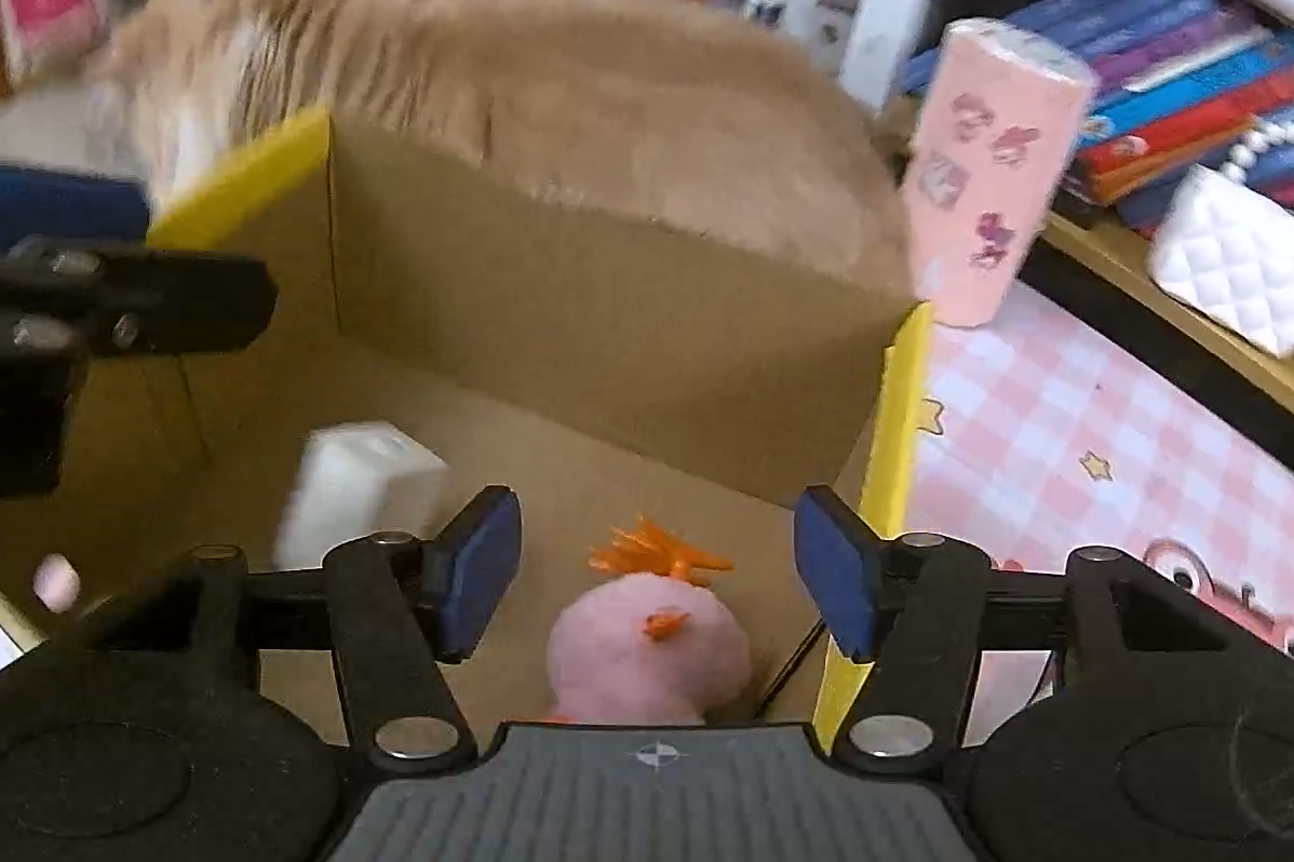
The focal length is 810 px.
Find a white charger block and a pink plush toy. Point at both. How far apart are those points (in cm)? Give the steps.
White charger block: at (366, 477), depth ~ 22.9 cm
Pink plush toy: at (648, 648), depth ~ 21.1 cm
Difference across the image ~ 9.5 cm
Depth difference = 22.9 - 21.1 = 1.8 cm
Distance = sqrt(difference across the image**2 + depth difference**2) = sqrt(9.5**2 + 1.8**2) = 9.7 cm
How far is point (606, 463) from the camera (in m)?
0.324
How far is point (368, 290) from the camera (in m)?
0.325
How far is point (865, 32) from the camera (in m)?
0.518
